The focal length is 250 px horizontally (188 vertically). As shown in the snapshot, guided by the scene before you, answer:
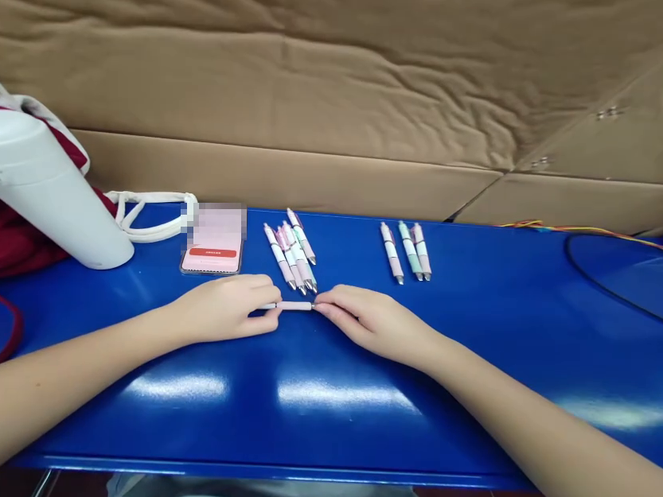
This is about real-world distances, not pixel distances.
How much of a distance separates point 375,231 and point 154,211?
14.33 inches

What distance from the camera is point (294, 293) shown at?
1.018 ft

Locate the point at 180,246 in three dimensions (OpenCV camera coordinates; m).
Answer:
(-0.213, -0.004, 0.318)

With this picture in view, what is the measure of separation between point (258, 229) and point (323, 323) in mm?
198

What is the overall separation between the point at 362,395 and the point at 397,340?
8.1 centimetres

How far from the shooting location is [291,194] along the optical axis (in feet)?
1.360

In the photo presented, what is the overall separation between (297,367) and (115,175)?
0.419m

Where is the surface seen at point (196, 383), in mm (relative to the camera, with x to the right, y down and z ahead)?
(-123, 168, 212)

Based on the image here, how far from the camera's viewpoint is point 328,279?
34.0 cm

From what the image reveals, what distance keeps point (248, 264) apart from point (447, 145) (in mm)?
330

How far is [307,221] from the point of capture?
1.360ft

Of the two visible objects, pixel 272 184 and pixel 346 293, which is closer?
pixel 346 293

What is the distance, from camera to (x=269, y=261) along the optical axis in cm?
33.3

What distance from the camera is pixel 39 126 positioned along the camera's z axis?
12.7 cm

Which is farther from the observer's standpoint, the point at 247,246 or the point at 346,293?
the point at 247,246

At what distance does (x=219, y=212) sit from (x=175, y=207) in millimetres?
76

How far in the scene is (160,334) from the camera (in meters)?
0.189

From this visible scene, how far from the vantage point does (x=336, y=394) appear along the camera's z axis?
253mm

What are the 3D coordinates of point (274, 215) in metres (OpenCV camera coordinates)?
(-0.092, -0.072, 0.400)

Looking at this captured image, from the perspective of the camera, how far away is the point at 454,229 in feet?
1.719
